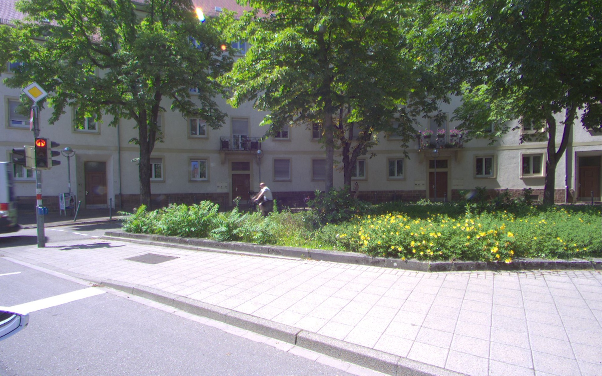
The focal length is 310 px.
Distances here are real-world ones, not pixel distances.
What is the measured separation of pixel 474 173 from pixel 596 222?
18.7m

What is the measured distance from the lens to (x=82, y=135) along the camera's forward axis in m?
19.5

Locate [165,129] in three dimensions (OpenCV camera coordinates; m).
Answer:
(-9.56, -4.32, 21.66)

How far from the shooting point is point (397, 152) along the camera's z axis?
2410 centimetres

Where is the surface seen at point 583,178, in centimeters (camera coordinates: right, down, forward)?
(1960, -104, 2135)

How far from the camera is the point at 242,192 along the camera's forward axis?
23667 mm

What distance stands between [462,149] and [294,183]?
12607 millimetres

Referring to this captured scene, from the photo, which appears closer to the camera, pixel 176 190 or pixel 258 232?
pixel 258 232

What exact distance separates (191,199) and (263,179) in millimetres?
5436

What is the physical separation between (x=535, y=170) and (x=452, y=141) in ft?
19.7

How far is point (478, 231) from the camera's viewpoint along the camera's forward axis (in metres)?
5.11

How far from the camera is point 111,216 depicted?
16106mm

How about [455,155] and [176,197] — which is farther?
[455,155]

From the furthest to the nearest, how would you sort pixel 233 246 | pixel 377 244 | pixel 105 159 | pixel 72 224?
pixel 105 159 > pixel 72 224 > pixel 233 246 > pixel 377 244

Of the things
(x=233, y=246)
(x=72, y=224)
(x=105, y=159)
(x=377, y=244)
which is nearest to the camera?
(x=377, y=244)

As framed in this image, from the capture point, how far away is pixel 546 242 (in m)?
5.03

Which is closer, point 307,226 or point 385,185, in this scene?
point 307,226

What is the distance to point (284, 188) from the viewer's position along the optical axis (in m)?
24.0

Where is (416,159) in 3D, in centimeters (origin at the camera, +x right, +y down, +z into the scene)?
(896, -258, 2394)

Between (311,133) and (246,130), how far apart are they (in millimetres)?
5025

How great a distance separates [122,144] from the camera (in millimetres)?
20606

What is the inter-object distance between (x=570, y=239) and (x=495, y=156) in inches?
806

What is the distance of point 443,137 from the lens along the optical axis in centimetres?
2265
